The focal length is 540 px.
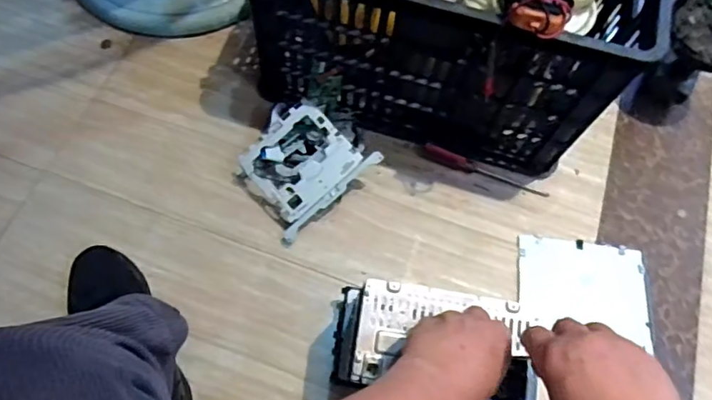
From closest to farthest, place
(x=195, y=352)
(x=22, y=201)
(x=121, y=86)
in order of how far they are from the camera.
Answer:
(x=195, y=352), (x=22, y=201), (x=121, y=86)

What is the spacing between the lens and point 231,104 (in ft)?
2.90

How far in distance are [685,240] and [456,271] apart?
0.35 meters

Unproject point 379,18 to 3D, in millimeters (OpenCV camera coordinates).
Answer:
(28, -224, 674)

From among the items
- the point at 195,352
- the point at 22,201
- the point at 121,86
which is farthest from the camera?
the point at 121,86

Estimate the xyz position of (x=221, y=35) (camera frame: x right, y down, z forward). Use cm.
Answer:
(-24.2, -29.5, 96.2)

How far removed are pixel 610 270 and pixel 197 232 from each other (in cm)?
60.4

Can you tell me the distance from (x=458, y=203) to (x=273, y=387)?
0.38 metres

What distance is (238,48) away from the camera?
94.6 centimetres

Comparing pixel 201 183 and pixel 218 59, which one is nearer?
pixel 201 183

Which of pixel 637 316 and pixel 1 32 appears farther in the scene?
pixel 1 32

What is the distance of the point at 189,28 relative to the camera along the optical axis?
954mm

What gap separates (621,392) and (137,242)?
2.119 ft

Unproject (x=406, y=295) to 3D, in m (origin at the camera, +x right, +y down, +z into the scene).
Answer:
(0.051, 0.097, 0.554)

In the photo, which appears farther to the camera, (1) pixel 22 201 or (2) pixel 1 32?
(2) pixel 1 32

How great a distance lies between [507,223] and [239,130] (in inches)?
17.32

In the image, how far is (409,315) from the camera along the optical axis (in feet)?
1.80

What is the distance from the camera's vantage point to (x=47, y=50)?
950 millimetres

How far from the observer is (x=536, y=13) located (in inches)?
22.73

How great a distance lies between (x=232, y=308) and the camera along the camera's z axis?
0.74 meters

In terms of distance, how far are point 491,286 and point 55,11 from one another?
0.91 meters

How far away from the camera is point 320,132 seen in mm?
817

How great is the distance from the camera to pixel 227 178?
82.9 centimetres
